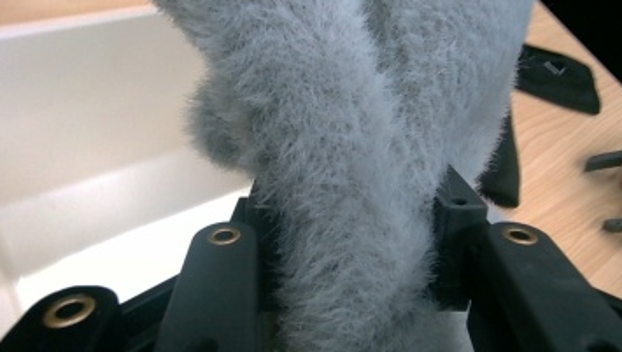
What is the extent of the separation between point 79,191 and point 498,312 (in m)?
0.315

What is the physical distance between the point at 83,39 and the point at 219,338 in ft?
0.758

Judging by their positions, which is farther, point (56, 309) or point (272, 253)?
point (272, 253)

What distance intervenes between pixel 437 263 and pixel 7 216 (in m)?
0.312

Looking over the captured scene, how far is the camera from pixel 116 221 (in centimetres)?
29.4

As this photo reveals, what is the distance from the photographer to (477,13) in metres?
0.086

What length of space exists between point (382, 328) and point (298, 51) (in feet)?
0.194

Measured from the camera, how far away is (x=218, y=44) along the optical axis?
0.077m

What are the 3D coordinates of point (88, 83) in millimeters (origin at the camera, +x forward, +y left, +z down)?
(246, 141, -59)

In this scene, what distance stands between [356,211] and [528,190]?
1.344 feet

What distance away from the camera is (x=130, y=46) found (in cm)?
24.1

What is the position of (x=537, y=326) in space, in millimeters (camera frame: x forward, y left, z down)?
(52, -32, 22)

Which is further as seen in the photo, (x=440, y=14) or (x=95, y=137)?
(x=95, y=137)

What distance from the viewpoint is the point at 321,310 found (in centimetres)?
7.7

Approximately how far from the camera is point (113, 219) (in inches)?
11.57

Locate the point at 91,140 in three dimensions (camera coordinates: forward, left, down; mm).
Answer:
(282, 159, -25)

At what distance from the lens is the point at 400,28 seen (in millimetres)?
83

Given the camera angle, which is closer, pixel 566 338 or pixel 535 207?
pixel 566 338

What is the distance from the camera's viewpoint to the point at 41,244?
0.897 feet

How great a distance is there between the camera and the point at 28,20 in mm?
366

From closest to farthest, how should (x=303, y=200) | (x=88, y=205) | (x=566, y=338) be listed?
(x=566, y=338) → (x=303, y=200) → (x=88, y=205)

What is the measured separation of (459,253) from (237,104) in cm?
5.7

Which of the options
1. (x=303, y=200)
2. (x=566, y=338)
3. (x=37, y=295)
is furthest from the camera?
(x=37, y=295)
